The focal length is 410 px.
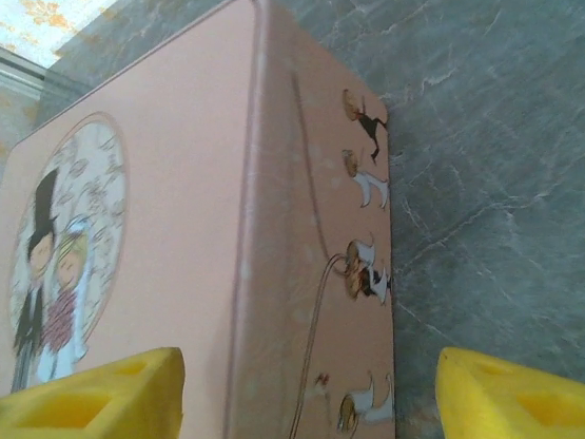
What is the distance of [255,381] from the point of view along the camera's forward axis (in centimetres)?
10.6

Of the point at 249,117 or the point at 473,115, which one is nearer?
the point at 249,117

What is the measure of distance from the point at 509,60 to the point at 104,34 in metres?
0.447

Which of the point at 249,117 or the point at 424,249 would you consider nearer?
the point at 249,117

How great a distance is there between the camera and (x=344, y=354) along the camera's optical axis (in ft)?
0.450

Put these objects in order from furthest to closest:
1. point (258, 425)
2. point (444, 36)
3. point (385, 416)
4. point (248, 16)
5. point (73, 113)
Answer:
point (73, 113)
point (444, 36)
point (385, 416)
point (248, 16)
point (258, 425)

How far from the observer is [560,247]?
0.442 ft

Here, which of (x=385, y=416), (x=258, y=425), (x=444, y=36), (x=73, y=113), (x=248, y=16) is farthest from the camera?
(x=73, y=113)

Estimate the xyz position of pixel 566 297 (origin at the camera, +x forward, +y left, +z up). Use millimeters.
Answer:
(130, -90, -25)

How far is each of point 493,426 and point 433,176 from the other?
0.391 ft

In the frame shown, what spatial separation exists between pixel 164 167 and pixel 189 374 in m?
0.069

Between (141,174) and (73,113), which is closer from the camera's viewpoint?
(141,174)

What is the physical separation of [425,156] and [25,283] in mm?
201

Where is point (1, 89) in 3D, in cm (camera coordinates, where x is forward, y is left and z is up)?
(60.5, 42.0, 18.8)

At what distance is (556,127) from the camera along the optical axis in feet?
0.469

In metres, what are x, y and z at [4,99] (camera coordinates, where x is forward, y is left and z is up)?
(0.607, 0.417, 0.174)

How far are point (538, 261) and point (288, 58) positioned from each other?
10.9cm

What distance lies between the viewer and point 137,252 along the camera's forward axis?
0.144 metres

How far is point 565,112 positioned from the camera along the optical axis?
0.465 feet

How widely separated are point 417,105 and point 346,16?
7.8 cm

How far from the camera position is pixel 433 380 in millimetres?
153

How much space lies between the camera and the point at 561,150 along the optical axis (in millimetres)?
140

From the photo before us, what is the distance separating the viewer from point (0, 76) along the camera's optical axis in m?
0.595
